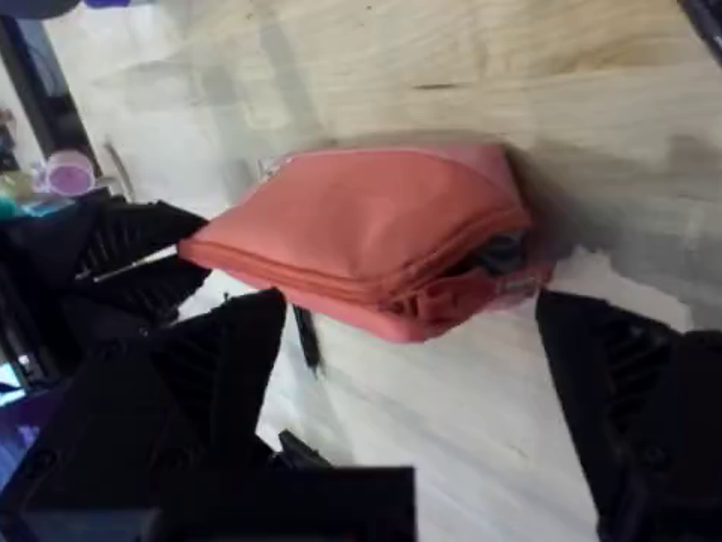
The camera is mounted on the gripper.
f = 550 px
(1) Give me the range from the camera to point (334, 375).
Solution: 49.7 centimeters
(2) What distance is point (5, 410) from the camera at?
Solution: 171.0 centimeters
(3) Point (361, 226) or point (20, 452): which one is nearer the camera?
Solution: Point (361, 226)
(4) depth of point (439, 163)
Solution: 23.4 centimeters
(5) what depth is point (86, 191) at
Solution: 79.2 centimeters
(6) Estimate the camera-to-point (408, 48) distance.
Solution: 26.4 centimeters
